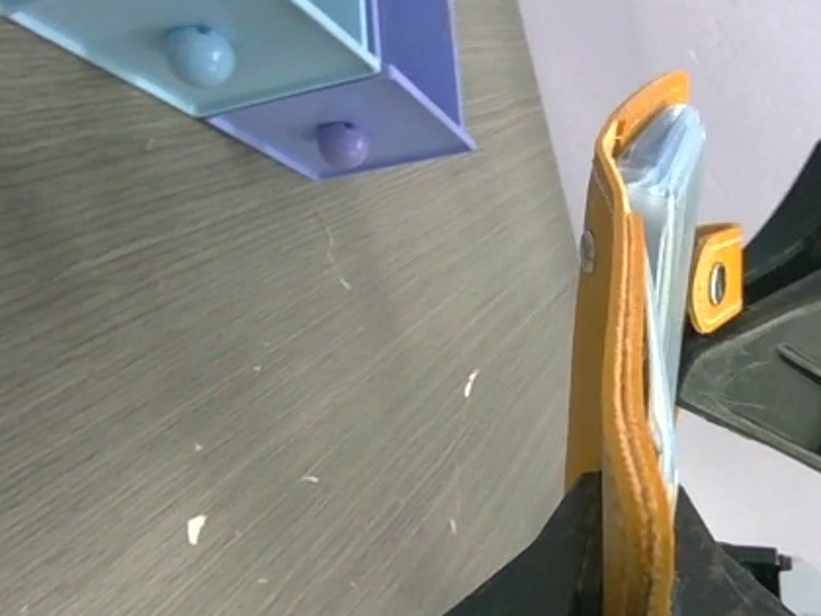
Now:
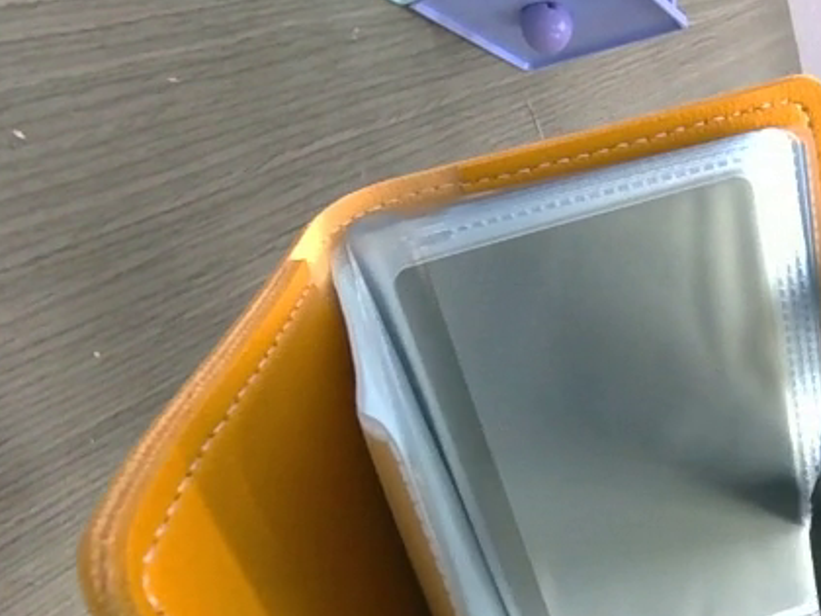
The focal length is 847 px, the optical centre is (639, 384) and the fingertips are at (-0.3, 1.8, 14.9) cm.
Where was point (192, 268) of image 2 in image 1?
out of view
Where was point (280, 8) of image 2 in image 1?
[75, 118]
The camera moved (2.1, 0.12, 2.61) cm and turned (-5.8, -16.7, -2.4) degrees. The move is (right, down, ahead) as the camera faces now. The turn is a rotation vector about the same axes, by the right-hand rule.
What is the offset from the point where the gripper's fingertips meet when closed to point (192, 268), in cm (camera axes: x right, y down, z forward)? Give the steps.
Same point in image 1: out of view, so can't triangulate
Depth ≈ 22.8 cm
Right of the camera = (x − centre x) × depth / focal length = (192 − 639) × 22.8 / 847 = -12.0 cm
Down from the camera = (y − centre y) × depth / focal length = (268 − 384) × 22.8 / 847 = -3.1 cm
Offset = (right, down, depth) − fingertips = (-12.0, -3.1, 22.8) − (-0.3, 1.8, 14.9) = (-11.7, -4.9, 7.9) cm
Is that point where the fingertips would close? no
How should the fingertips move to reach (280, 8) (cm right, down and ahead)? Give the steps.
Same point in image 1: (75, 118)
Lens distortion: small
Corrected for the turn = (75, 118) rotated by (5.8, 16.7, 2.4) degrees = (379, 46)
Parallax in x = 379 − 280 = 99 px
Pixels from centre = 379 − 639 = -260 px
Depth = (focal length × move right − pixels from centre × move ahead) / parallax = (847 × 2.1 − (-260) × 2.61) / 99 = (1778.7 − (-678.6)) / 99 = 2457.3 / 99 = 24.8 cm
Right of the camera = (x − centre x) × depth / focal length = (280 − 639) × 24.8 / 847 = -10.5 cm
Down from the camera = (y − centre y) × depth / focal length = (8 − 384) × 24.8 / 847 = -11.0 cm
Offset = (right, down, depth) − fingertips = (-10.5, -11.0, 24.8) − (-0.3, 1.8, 14.9) = (-10.2, -12.8, 9.9) cm
Is that point where the fingertips would close? no
